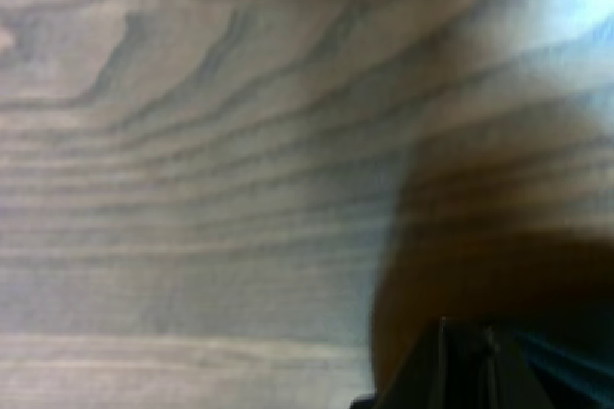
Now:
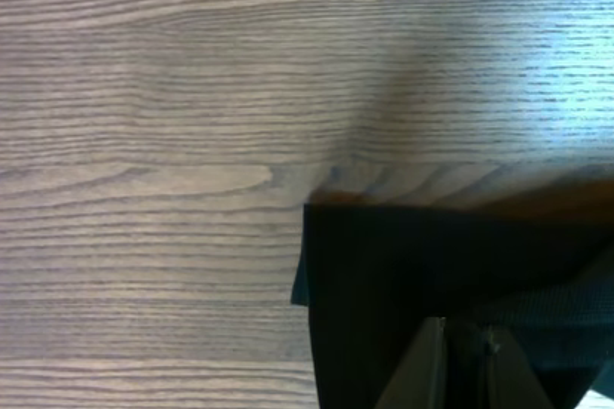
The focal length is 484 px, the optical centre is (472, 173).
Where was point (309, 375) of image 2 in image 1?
[200, 353]
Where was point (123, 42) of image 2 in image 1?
out of view
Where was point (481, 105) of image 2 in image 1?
out of view
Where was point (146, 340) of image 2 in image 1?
out of view
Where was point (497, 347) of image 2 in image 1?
on the gripper
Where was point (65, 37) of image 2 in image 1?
out of view
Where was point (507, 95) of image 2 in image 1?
out of view
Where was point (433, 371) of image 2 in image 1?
on the gripper
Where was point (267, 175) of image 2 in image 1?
[4, 36]
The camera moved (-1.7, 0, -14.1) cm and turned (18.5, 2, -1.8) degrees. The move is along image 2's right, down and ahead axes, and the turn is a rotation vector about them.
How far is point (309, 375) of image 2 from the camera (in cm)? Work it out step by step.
In image 1: (200, 353)
Lens distortion: small
Without the rotation = (200, 353) rotated by (-18.5, -2, 1.8) degrees = (109, 559)
Disparity in x = 109 − 309 = -200 px
Pixels from centre = 109 − 472 = -363 px
Depth = (focal length × move right − pixels from centre × move ahead) / disparity = (484 × (-1.7) − (-363) × (-14.1)) / (-200) = (-822.8 − 5118.3) / (-200) = -5941.1 / (-200) = 29.7 cm
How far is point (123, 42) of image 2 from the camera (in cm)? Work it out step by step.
In image 1: out of view, so can't triangulate
Depth ≈ 26.7 cm
